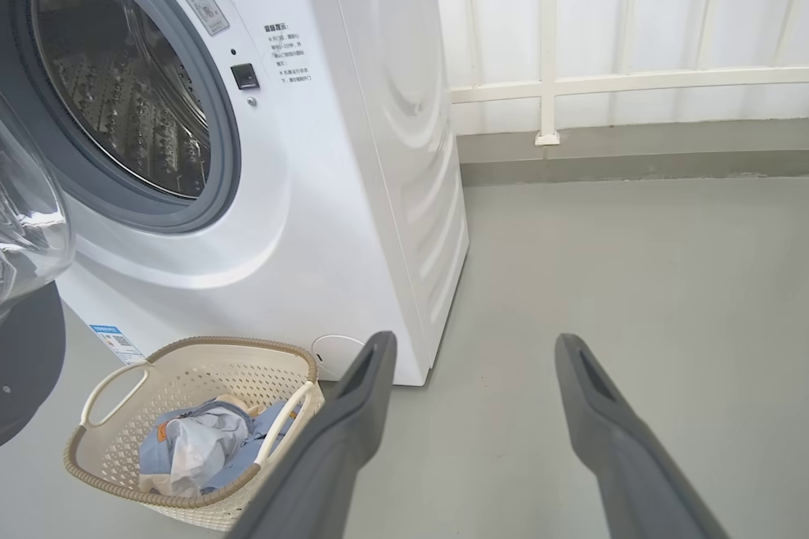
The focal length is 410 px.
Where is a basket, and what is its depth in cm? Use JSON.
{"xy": [204, 367], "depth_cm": 60.7}
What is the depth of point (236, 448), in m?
0.495
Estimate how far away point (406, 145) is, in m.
0.513
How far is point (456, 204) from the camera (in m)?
0.781
